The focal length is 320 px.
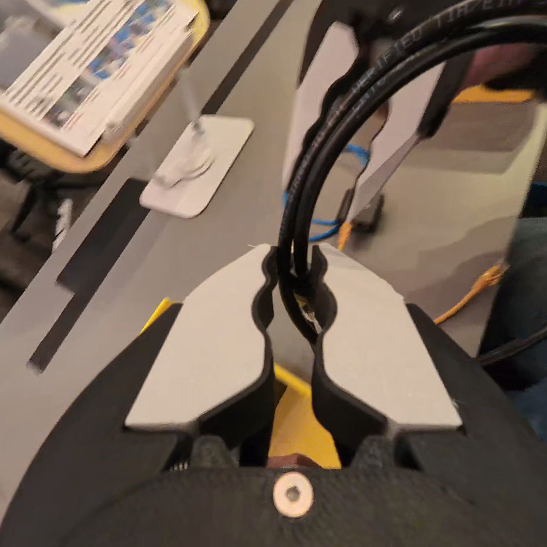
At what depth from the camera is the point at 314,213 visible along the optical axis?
1.550 feet

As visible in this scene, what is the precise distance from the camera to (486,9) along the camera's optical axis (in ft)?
0.257

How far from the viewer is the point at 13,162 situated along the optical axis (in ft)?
5.307

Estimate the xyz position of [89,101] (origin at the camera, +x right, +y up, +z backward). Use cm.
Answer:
(-24.2, 22.9, -44.3)

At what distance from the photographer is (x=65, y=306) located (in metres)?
0.597

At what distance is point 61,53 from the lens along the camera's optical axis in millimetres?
439

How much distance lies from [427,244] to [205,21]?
0.479 meters

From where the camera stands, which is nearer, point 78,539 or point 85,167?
point 78,539

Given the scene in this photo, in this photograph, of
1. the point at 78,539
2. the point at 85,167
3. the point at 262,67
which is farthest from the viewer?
the point at 262,67

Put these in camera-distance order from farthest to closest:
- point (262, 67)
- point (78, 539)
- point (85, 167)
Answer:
point (262, 67), point (85, 167), point (78, 539)

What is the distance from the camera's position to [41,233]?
6.647 feet

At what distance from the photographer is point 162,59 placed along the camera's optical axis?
18.12 inches

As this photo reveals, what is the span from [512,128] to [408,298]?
278 millimetres

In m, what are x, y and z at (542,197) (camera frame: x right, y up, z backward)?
(0.705, 0.199, -0.784)

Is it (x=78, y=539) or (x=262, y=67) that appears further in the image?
(x=262, y=67)

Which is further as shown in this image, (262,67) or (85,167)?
(262,67)

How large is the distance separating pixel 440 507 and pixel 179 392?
0.052m

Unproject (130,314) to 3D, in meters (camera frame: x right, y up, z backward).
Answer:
(-0.227, -0.066, -0.530)

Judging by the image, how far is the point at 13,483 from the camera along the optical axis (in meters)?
0.482

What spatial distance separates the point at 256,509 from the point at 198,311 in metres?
0.055

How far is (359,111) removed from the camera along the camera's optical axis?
0.098 m

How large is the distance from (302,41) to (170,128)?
337 mm

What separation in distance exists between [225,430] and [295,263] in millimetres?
74
